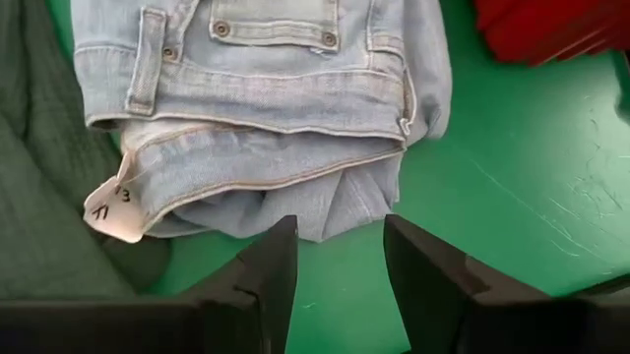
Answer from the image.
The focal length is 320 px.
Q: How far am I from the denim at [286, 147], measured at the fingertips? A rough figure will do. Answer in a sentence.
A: It's 0.09 meters.
